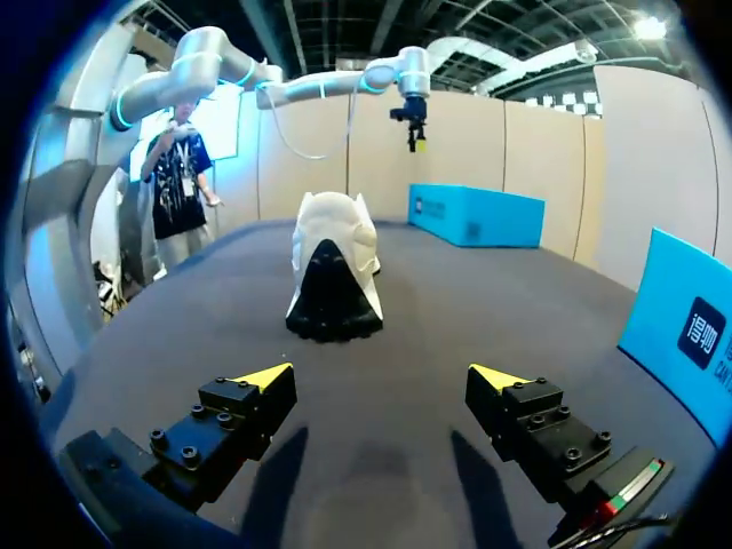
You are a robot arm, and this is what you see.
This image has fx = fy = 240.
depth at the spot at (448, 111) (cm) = 170.9
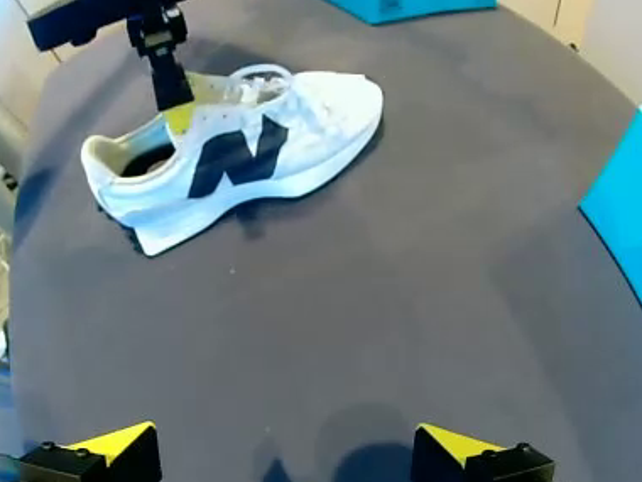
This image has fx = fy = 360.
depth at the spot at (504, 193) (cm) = 31.5
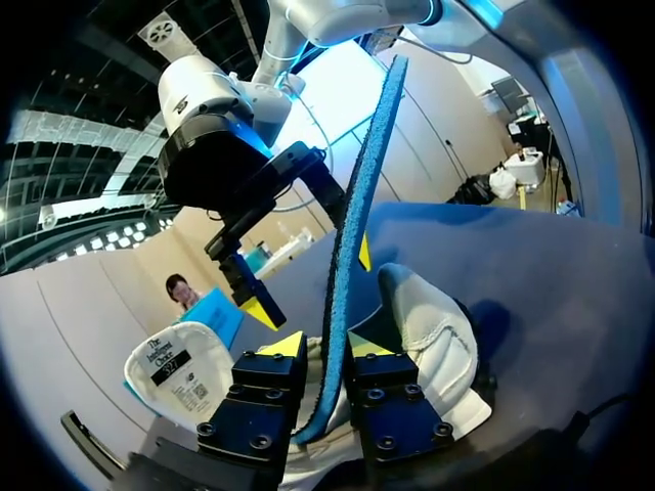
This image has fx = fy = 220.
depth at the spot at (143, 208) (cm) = 475.7
